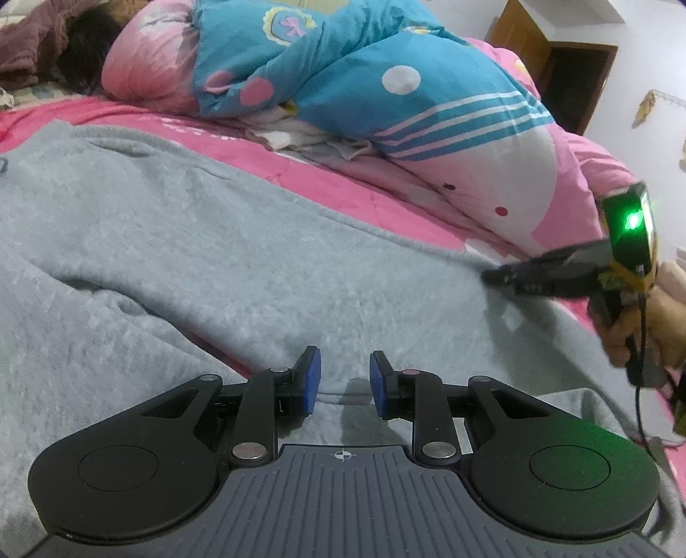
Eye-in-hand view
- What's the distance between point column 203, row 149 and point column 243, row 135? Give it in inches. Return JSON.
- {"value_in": 5.9}
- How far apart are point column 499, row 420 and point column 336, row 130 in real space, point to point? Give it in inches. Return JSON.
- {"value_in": 21.5}
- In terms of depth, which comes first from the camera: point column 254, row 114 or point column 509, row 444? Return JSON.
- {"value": "point column 509, row 444"}
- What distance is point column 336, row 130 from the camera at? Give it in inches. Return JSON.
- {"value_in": 20.6}
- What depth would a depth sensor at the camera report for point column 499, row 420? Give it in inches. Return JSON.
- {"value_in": 2.8}
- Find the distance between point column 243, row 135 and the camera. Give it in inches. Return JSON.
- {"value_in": 20.6}
